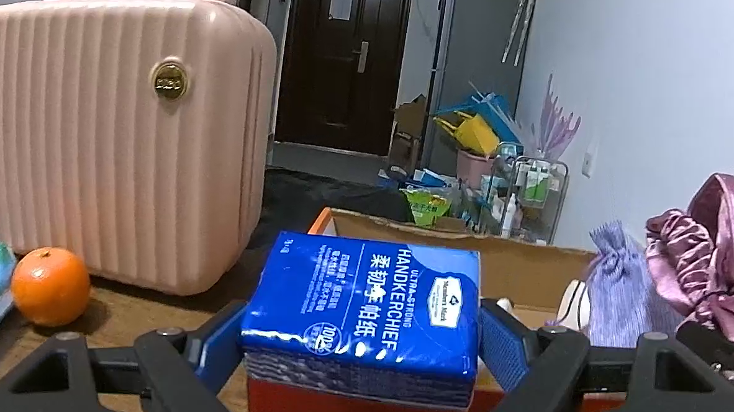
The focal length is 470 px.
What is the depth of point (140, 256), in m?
0.330
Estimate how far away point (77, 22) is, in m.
0.280
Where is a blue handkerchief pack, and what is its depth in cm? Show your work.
Pixel: (343, 316)
Edge pixels: (247, 306), (478, 331)
Span in pixels = √((478 - 247)² + (331 - 306)²) = 232 px
Real span ≈ 6.7 cm
Distance from the camera = focal length × real span / span in pixels = 470 × 6.7 / 232 = 13.6 cm
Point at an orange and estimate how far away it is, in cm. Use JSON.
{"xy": [50, 282], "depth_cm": 26.6}
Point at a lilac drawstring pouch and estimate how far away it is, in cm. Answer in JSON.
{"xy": [626, 304], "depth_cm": 23.7}
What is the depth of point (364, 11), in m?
4.320
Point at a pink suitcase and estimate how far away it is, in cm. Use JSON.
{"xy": [112, 125], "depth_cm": 30.1}
